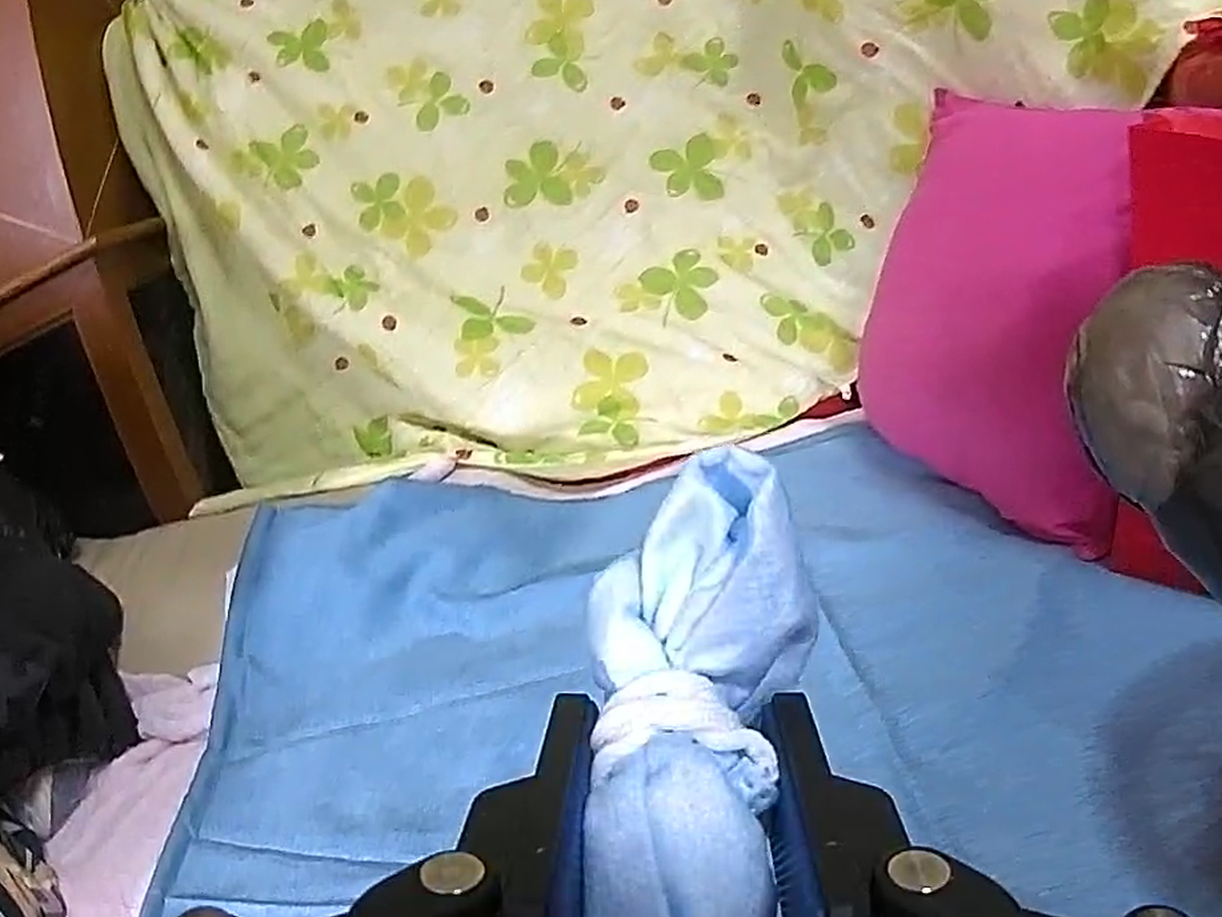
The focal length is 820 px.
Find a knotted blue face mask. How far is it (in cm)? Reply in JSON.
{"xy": [692, 781], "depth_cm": 9.4}
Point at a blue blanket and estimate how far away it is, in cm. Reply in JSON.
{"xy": [1005, 661], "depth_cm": 49.9}
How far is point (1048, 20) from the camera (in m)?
0.624
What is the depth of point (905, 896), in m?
0.073
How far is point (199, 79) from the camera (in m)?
0.871
